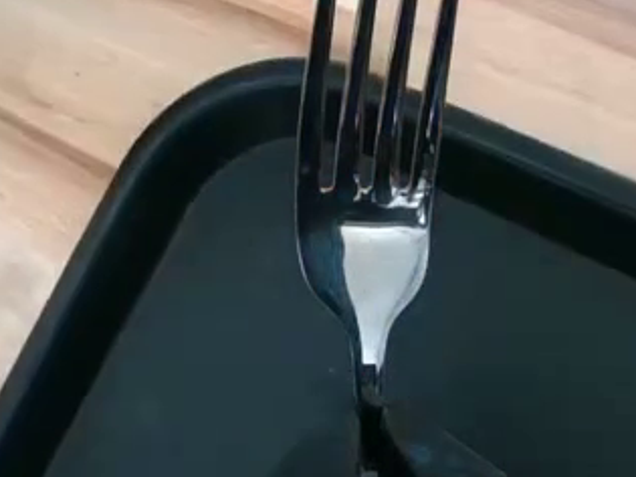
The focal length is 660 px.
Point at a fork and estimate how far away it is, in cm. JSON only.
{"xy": [364, 203], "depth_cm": 11.3}
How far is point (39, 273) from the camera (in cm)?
26.3
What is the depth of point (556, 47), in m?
0.221
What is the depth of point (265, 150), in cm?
24.1
